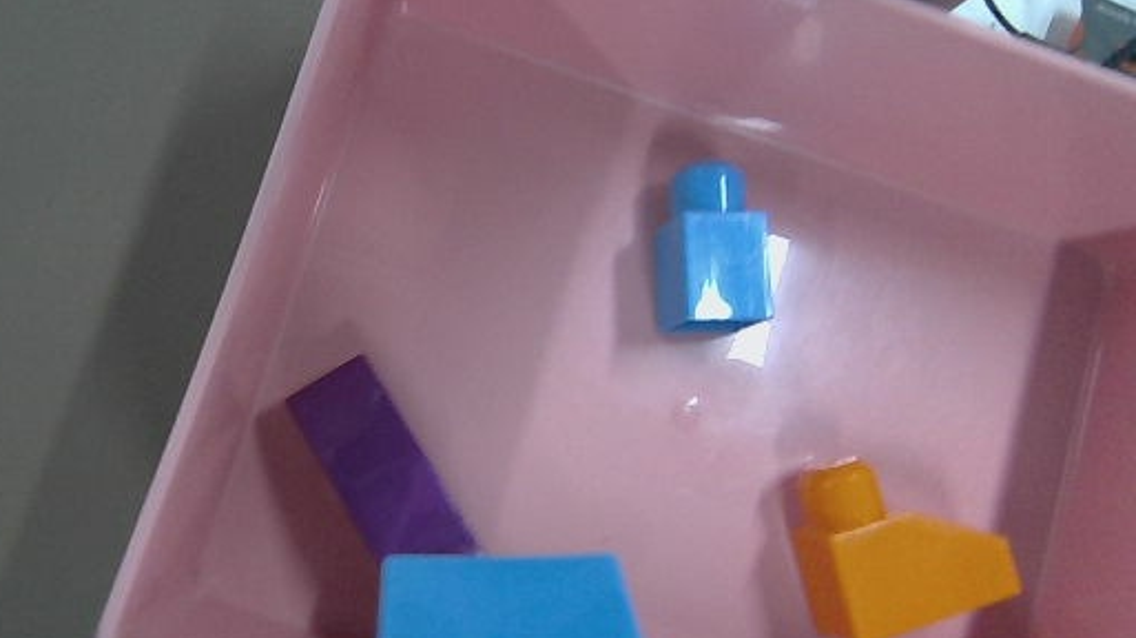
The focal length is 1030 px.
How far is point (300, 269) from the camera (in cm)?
37.4
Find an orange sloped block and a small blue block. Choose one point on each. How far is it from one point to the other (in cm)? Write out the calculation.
Orange sloped block: at (897, 572), depth ~ 34.9 cm
Small blue block: at (711, 251), depth ~ 36.5 cm
Difference across the image ~ 12.5 cm
Depth difference = 36.5 - 34.9 = 1.6 cm
Straight-line distance = sqrt(difference across the image**2 + depth difference**2) = sqrt(12.5**2 + 1.6**2) = 12.6 cm
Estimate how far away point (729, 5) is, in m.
0.346
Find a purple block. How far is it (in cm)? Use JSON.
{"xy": [384, 484], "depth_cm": 34.8}
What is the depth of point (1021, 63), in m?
0.329
